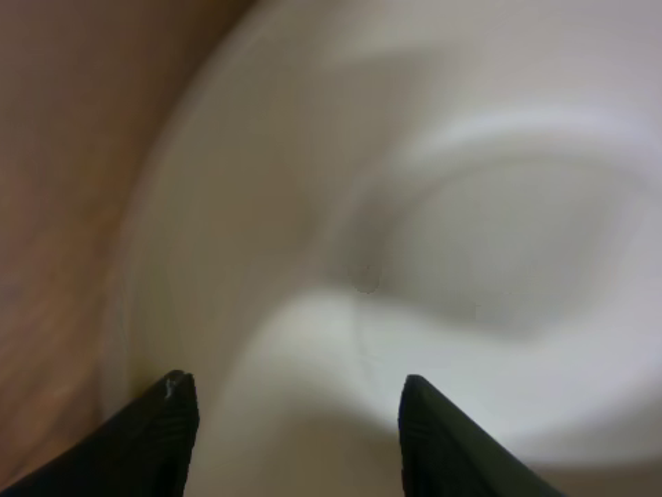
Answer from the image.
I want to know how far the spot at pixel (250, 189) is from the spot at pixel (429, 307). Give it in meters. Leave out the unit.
0.064
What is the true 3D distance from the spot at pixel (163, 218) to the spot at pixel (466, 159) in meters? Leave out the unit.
0.096
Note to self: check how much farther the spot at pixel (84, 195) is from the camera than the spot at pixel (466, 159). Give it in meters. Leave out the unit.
0.032
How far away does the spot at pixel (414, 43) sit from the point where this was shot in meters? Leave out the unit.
0.124
